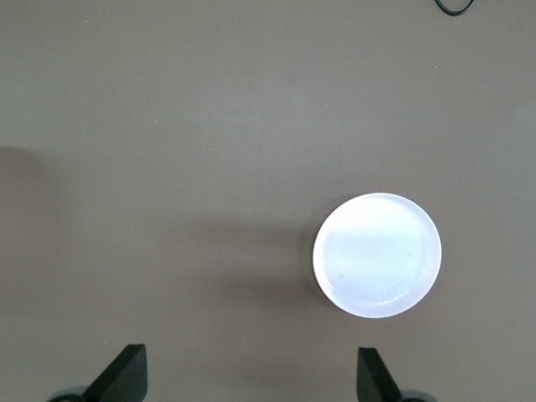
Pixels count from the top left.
**is the white round plate thinner than 40 cm across**
Yes.

